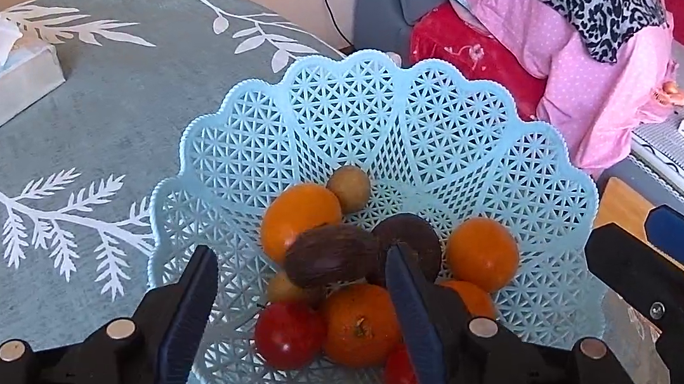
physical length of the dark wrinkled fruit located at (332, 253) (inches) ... 1.5
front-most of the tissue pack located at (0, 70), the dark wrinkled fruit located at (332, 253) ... dark wrinkled fruit
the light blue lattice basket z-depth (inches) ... 9.0
